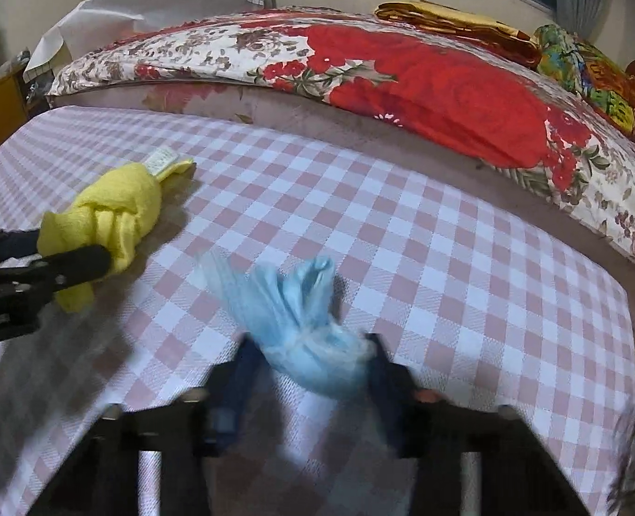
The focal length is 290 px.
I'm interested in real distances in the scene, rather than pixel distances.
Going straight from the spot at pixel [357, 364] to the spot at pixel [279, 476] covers 5.7 cm.
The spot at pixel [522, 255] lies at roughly 16.5 cm from the camera.
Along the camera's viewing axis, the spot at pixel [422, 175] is 21.4 cm out.
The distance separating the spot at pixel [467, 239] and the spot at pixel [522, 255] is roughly 4.8 cm.
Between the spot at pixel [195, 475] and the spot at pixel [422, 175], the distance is 23.3 cm.
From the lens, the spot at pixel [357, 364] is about 10.1 cm away.
